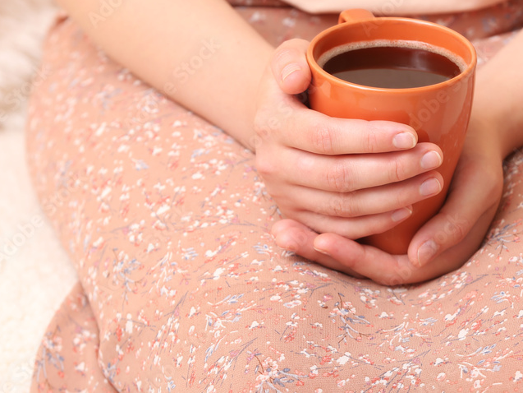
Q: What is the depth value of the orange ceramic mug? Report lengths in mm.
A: 496 millimeters
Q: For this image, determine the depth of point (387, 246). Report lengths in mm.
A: 565 millimeters
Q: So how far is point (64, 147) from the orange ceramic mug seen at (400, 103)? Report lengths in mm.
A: 270 millimeters
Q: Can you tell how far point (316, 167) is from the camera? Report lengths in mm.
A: 529 millimeters
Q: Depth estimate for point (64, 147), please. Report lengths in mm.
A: 670 millimeters
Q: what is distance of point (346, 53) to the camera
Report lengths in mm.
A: 539 millimeters
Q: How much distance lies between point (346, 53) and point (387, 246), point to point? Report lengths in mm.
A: 107 millimeters
